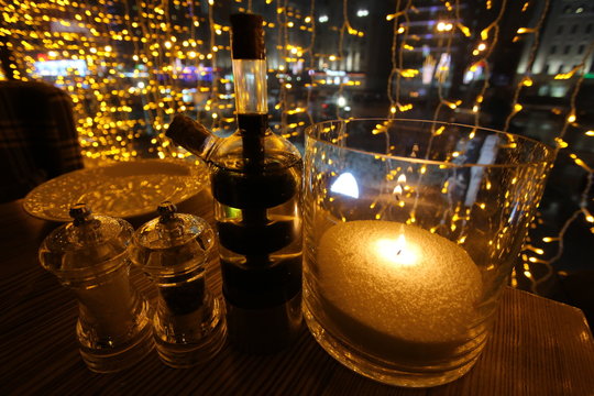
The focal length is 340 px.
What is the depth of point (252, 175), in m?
0.205
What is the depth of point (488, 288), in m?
0.200
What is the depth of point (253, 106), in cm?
21.0
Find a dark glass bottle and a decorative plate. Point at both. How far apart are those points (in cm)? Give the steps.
Dark glass bottle: pixel (253, 206), depth ≈ 20.8 cm
Decorative plate: pixel (118, 188), depth ≈ 46.4 cm
Gap across the image ≈ 21.8 cm
Depth gap = 46.4 − 20.8 = 25.6 cm
Distance = √(gap across the image² + depth gap²) = √(21.8² + 25.6²) = 33.6 cm
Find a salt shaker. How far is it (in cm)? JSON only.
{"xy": [100, 289], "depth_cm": 22.3}
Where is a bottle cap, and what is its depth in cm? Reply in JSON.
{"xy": [248, 36], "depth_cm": 18.9}
